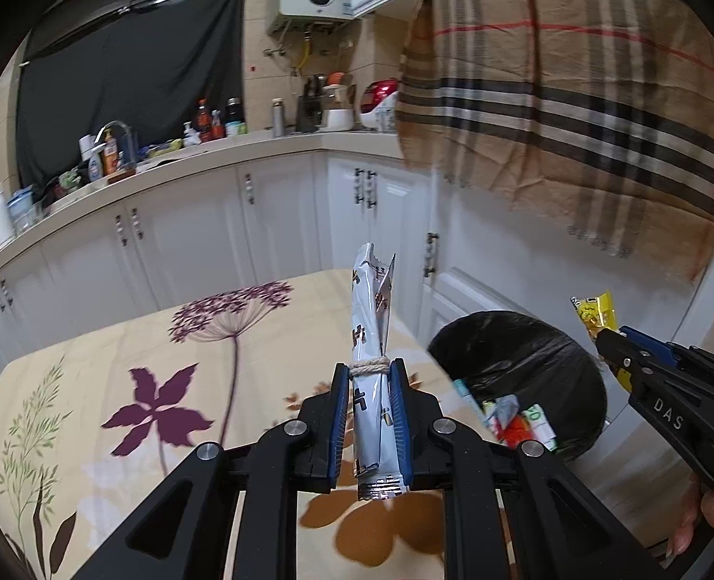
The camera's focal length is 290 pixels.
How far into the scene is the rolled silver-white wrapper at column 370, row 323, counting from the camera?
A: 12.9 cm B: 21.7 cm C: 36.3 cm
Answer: A
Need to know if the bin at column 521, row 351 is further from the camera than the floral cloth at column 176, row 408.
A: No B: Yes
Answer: B
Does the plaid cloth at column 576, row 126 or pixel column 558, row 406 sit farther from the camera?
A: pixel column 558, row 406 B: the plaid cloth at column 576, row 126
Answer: A
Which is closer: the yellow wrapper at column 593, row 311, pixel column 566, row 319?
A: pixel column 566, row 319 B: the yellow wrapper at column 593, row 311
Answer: B
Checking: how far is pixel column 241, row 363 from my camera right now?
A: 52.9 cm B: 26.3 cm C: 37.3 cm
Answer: B
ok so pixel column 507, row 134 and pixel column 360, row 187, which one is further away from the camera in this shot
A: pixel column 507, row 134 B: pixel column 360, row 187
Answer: B
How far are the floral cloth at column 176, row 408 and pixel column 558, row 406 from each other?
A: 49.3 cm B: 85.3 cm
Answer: A
